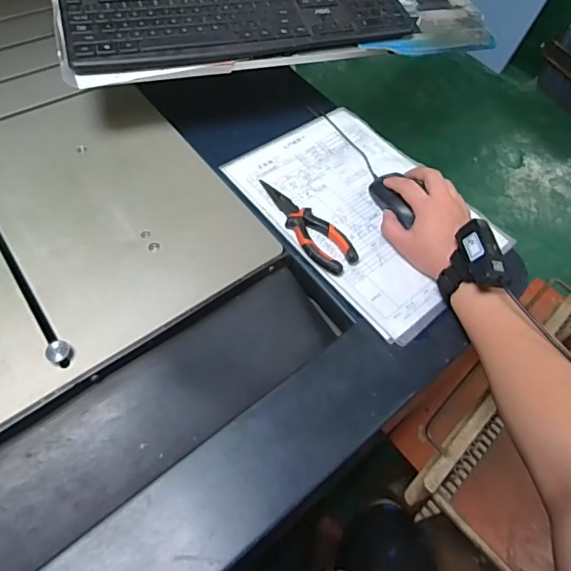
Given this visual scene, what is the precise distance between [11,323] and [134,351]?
11.6cm

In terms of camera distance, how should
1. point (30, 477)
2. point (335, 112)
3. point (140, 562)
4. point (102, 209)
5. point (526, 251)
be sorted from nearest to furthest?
point (140, 562), point (30, 477), point (102, 209), point (335, 112), point (526, 251)

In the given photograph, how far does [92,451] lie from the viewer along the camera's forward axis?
44.0 cm

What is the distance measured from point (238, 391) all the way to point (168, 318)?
99 millimetres

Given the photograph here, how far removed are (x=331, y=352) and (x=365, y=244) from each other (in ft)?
0.475

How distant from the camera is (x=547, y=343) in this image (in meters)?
0.401

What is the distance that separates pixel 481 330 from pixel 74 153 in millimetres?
508

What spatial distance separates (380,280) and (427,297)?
2.09 inches

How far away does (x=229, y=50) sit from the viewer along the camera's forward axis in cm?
54.3

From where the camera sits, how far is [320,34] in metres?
0.568

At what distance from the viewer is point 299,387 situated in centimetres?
45.6

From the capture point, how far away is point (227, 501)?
40.8cm

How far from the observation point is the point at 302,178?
0.593 meters

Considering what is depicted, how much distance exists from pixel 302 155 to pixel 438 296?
25.7 centimetres

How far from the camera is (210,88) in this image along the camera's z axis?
0.701 meters

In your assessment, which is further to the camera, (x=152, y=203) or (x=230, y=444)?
(x=152, y=203)

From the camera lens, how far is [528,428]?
394 mm

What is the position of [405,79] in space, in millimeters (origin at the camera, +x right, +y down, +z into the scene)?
(577, -992, 2112)

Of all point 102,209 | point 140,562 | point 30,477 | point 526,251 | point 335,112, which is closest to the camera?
point 140,562

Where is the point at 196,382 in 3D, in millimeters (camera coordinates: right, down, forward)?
(-87, 91, 479)

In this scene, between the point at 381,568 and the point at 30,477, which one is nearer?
the point at 30,477

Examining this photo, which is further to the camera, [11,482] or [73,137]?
[73,137]

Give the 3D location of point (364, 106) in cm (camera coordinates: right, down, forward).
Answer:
(35.2, -79.8, 197.7)
